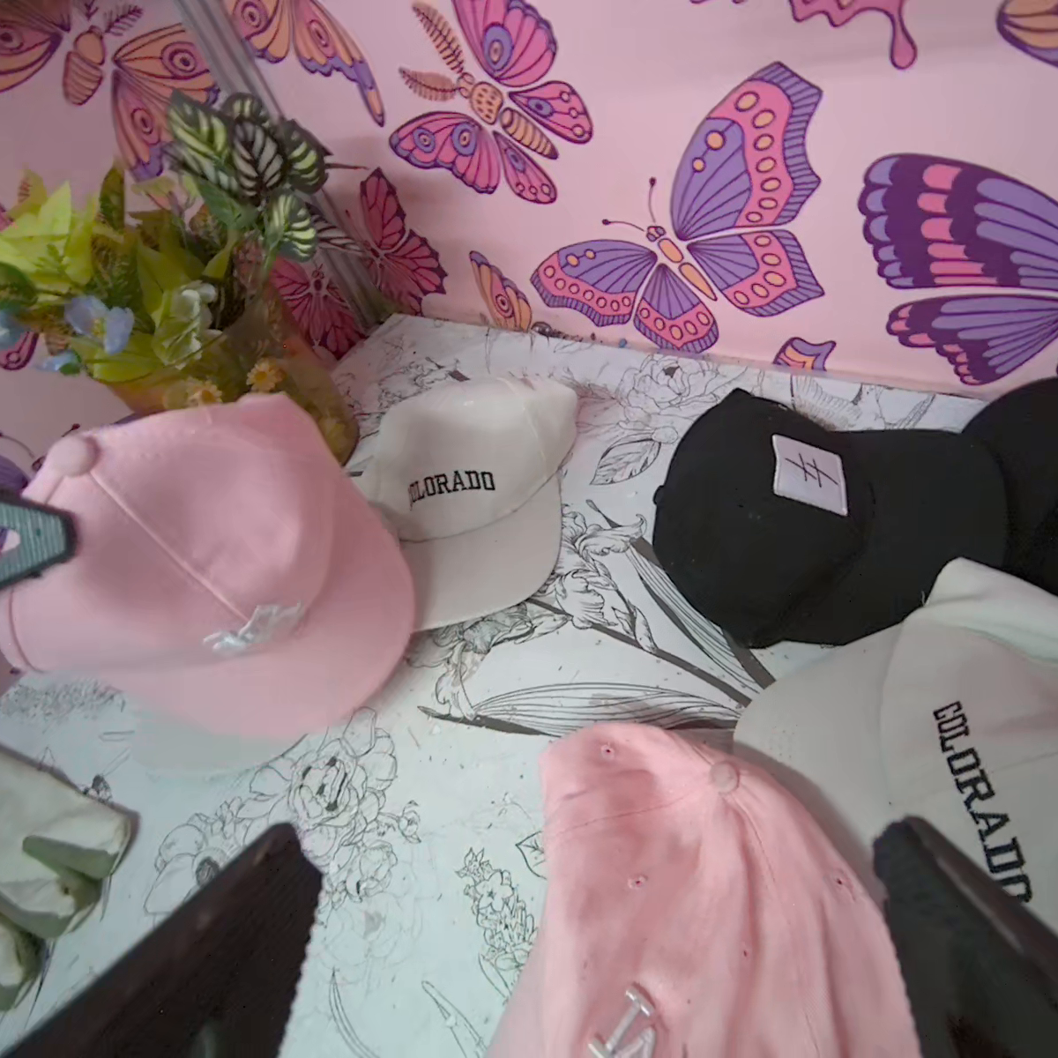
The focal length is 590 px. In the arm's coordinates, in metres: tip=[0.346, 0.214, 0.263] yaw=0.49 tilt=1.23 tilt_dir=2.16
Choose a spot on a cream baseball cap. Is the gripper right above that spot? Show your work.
Cream baseball cap: at (475, 443)
Going straight down, the gripper lands at: (723, 1011)
Error right in the image ≈ -0.141 m
Error up in the image ≈ 0.320 m
Image right, in the arm's axes = (cos(yaw), sin(yaw)) = (cos(0.49), sin(0.49)) = (0.882, 0.471)
Image up, in the arm's axes = (-sin(yaw), cos(yaw)) = (-0.471, 0.882)
Move = error right × image right + error up × image up = -0.141 × (0.882, 0.471) + 0.320 × (-0.471, 0.882) = (-0.275, 0.216) m
Goal = tip + move = (0.346, 0.214) + (-0.275, 0.216) = (0.071, 0.430) m
Distance to move = √((-0.275)² + 0.216²) = 0.350 m
Lined up (within 0.02 m)? 0.350 ≥ 0.02, so no
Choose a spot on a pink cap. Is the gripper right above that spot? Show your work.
Pink cap: at (228, 600)
Going straight down, the gripper lands at: (723, 1011)
Error right in the image ≈ -0.179 m
Error up in the image ≈ 0.119 m
Image right, in the arm's axes = (cos(yaw), sin(yaw)) = (cos(0.49), sin(0.49)) = (0.882, 0.471)
Image up, in the arm's axes = (-sin(yaw), cos(yaw)) = (-0.471, 0.882)
Move = error right × image right + error up × image up = -0.179 × (0.882, 0.471) + 0.119 × (-0.471, 0.882) = (-0.214, 0.021) m
Goal = tip + move = (0.346, 0.214) + (-0.214, 0.021) = (0.132, 0.235) m
Distance to move = √((-0.214)² + 0.021²) = 0.215 m
Lined up (within 0.02 m)? 0.215 ≥ 0.02, so no
